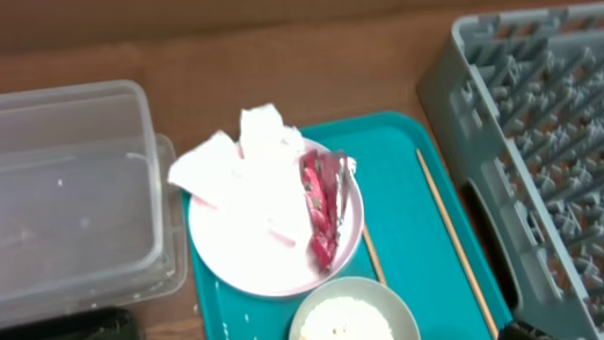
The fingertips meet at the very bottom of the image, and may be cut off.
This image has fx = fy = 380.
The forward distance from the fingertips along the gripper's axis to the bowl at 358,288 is 0.225 m.
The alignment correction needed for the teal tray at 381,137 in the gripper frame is 0.079 m right and 0.065 m down.
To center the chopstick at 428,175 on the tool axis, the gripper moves 0.132 m right and 0.102 m down.
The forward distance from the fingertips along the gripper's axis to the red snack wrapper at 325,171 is 0.318 m.
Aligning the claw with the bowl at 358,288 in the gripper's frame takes 0.039 m right and 0.168 m down.
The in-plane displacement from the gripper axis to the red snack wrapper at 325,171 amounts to 0.006 m right and 0.081 m down.
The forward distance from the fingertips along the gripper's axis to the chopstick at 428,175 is 0.356 m.
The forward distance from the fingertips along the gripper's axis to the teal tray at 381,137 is 0.395 m.
